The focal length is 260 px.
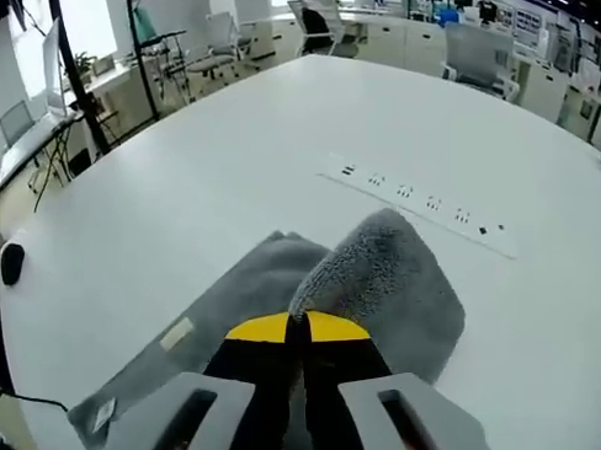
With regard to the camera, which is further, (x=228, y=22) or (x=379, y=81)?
(x=228, y=22)

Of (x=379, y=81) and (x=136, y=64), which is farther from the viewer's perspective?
(x=136, y=64)

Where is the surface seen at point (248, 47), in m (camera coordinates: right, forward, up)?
(-0.735, 3.032, 2.507)

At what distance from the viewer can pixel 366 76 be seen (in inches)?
24.95

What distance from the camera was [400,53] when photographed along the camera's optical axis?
197.6 centimetres

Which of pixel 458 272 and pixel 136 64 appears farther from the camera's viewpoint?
pixel 136 64

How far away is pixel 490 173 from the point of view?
335mm

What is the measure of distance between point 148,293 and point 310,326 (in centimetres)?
22.7

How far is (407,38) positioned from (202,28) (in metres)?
3.317

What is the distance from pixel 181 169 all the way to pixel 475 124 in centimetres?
59.1

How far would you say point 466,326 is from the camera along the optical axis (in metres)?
0.200

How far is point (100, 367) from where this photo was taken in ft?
0.604

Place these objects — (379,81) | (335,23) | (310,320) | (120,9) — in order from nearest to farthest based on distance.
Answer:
1. (310,320)
2. (379,81)
3. (335,23)
4. (120,9)

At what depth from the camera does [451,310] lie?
172 mm

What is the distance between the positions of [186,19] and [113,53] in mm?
1325

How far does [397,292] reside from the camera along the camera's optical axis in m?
0.158

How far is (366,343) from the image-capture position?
85 millimetres

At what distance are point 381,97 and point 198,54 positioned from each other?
10.720 feet

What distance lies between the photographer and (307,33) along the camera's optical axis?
182.2 centimetres

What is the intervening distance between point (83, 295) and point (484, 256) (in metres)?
0.490

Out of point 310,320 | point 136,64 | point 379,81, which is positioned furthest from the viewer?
point 136,64

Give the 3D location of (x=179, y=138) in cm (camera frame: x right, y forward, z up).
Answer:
(-24.8, 47.2, 17.3)

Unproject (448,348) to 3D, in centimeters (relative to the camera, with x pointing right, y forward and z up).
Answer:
(11.7, 16.7, -10.1)
